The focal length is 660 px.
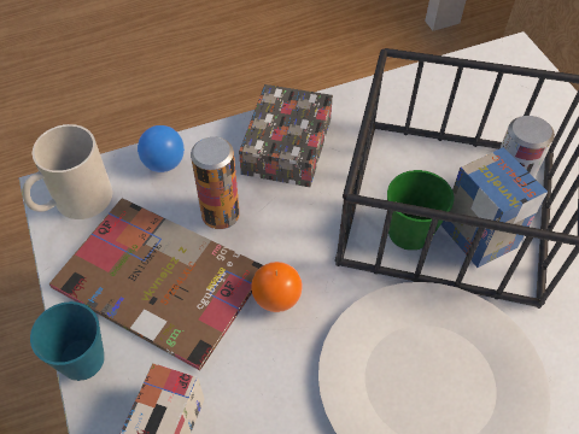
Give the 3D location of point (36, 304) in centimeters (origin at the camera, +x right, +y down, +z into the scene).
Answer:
(-65.7, 22.6, 165.4)

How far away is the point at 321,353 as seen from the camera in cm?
77.7

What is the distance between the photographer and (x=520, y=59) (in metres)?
1.09

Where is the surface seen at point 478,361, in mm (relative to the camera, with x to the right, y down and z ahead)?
(220, 170, 786)

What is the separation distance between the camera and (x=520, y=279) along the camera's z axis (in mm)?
857

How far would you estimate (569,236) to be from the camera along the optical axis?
0.72 m

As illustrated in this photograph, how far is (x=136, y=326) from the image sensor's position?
800 mm

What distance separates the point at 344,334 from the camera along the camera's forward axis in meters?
0.79

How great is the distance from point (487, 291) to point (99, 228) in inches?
20.18

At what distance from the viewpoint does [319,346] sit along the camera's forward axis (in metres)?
0.80

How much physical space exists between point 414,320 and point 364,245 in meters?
0.12

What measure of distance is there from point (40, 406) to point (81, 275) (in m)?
0.81

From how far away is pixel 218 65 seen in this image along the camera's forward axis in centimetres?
217.8

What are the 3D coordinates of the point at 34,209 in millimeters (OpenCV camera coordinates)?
(-346, -11, 869)

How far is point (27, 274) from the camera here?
170.7 centimetres
